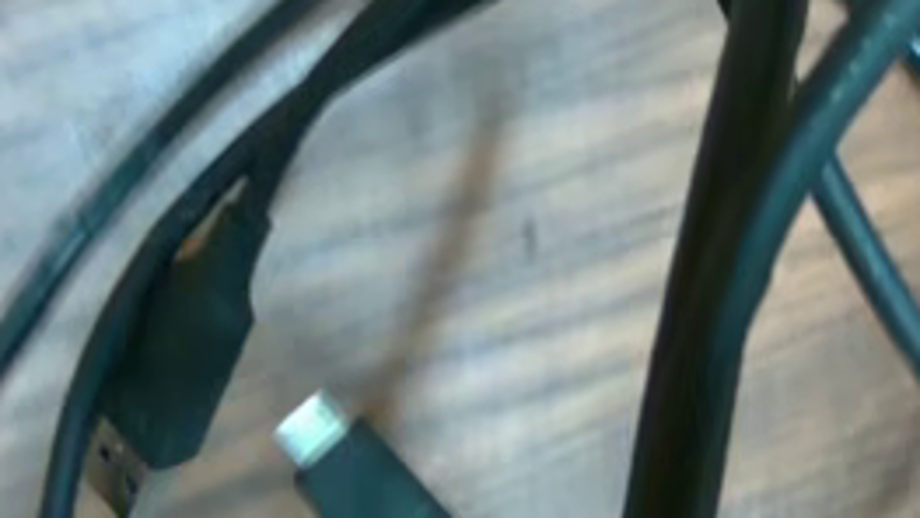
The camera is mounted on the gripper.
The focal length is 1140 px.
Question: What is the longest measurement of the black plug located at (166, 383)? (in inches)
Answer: 1.9 inches

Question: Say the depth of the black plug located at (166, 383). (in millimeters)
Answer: 163 millimeters

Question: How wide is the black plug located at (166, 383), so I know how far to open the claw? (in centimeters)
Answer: 1.5 centimeters

